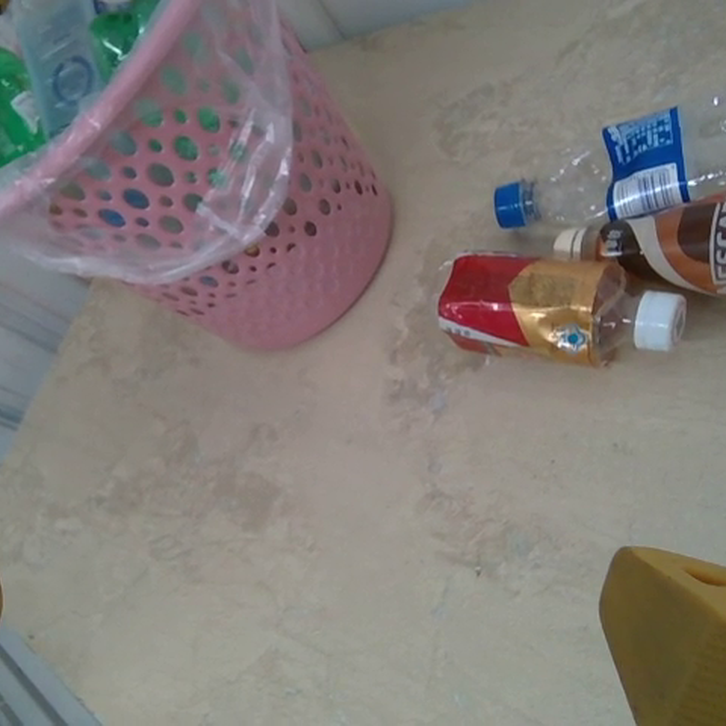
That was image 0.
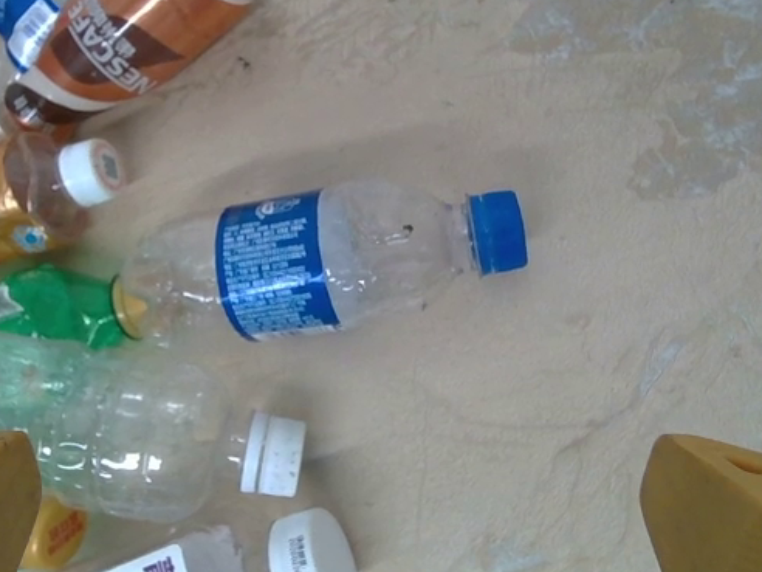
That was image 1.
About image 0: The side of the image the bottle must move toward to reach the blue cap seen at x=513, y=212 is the left.
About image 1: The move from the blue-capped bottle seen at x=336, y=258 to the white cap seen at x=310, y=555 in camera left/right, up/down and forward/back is 0.9 cm to the left, 10.4 cm down and 0.6 cm back.
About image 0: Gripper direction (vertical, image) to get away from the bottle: down.
